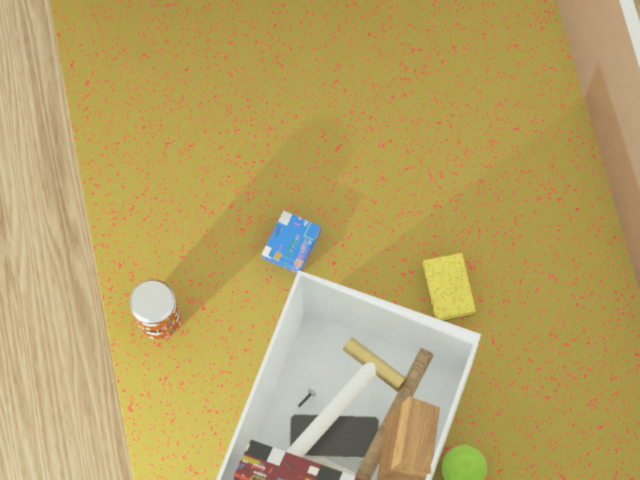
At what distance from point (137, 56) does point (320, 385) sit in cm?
68.5

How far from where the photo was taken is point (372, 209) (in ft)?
9.297

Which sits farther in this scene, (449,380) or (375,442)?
(449,380)

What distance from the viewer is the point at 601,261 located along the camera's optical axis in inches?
110.14

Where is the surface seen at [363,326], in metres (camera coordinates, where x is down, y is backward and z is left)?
(0.143, -2.716, -0.072)

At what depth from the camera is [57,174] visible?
3.613 m

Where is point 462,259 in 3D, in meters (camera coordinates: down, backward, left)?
(0.033, -2.775, -0.241)

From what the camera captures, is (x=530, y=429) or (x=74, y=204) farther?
(x=74, y=204)

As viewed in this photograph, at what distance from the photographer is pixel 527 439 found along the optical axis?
2.702m

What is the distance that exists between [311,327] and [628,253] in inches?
21.86

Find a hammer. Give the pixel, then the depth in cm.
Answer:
(349, 393), 256.3 cm

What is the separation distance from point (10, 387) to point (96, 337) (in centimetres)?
20.7

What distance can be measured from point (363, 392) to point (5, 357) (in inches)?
41.56

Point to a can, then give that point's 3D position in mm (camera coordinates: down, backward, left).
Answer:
[155, 309], at (113, -2668, 267)

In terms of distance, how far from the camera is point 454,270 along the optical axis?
2769mm

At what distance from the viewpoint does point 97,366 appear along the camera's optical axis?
347.4 centimetres

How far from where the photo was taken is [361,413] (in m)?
2.717

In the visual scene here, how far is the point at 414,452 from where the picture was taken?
2469mm
